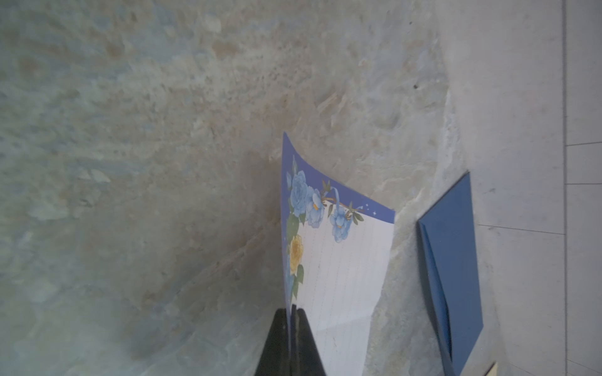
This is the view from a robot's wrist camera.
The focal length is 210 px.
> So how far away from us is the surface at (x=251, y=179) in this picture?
I'd say 10 centimeters.
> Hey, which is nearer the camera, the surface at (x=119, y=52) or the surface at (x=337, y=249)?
That's the surface at (x=119, y=52).
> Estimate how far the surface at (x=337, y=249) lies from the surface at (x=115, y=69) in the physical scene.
That's roughly 13 centimeters.
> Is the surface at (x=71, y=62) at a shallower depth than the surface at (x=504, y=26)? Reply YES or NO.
YES
